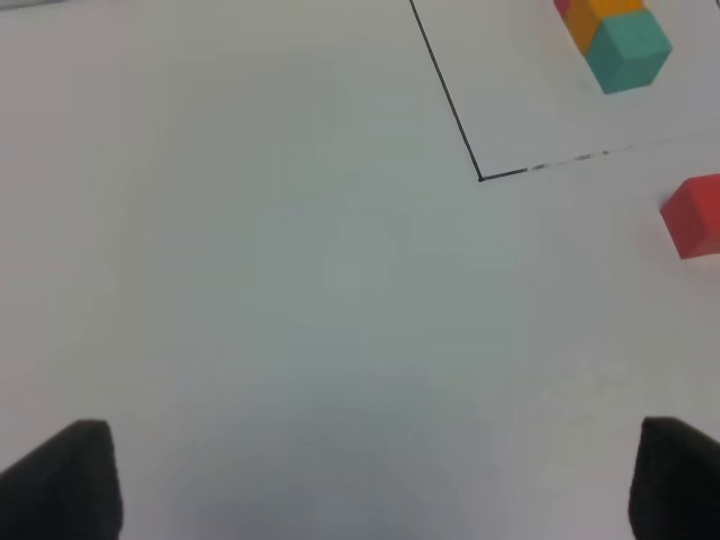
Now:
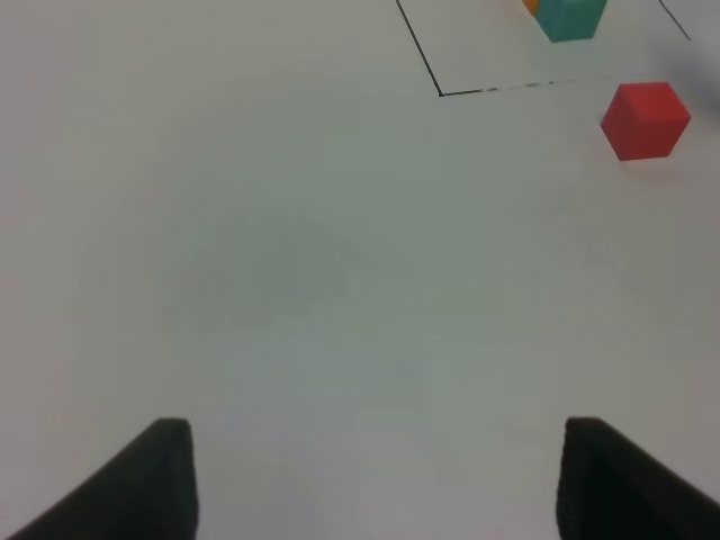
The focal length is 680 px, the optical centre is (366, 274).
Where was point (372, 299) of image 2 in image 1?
[419, 462]
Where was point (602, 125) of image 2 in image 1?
[662, 211]
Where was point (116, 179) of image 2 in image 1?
[138, 319]
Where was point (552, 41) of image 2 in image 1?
[606, 92]
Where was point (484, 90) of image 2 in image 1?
[529, 169]
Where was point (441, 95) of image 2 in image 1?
[481, 178]
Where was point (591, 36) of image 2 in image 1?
[650, 82]
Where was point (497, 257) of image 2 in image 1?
[551, 398]
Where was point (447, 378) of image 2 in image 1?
out of view
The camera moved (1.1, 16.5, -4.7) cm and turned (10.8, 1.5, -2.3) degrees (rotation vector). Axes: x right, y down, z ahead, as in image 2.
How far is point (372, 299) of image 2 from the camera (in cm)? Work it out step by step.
Same point in image 1: (419, 462)
Lens distortion: small
Without the rotation = (419, 462) rotated by (-10.8, -1.5, 2.3) degrees = (394, 611)
Parallax in y = 611 - 299 = 312 px
Pixels from centre = 611 - 274 = 337 px
Depth = (focal length * move down - pixels from centre * move ahead) / parallax = (680 * 16.5 - 337 * (-4.7)) / 312 = (11220 - (-1583.9)) / 312 = 12803.9 / 312 = 41.0 cm
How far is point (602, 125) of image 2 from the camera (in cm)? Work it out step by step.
Same point in image 1: (662, 211)
Lens distortion: small
Without the rotation = (662, 211) rotated by (-10.8, -1.5, 2.3) degrees = (641, 351)
Parallax in y = 351 - 125 = 226 px
Pixels from centre = 351 - 274 = 77 px
Depth = (focal length * move down - pixels from centre * move ahead) / parallax = (680 * 16.5 - 77 * (-4.7)) / 226 = (11220 - (-361.9)) / 226 = 11581.9 / 226 = 51.2 cm
